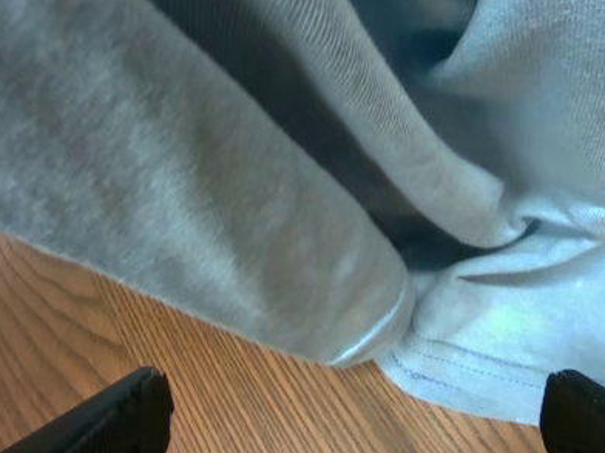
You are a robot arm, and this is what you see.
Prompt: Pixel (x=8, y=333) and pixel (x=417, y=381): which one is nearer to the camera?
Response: pixel (x=417, y=381)

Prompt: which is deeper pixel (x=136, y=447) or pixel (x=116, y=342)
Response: pixel (x=116, y=342)

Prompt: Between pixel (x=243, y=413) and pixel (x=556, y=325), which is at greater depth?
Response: pixel (x=243, y=413)

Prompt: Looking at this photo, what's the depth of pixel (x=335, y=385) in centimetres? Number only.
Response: 22.0

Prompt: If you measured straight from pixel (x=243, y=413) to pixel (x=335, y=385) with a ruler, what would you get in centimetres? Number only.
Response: 4.6

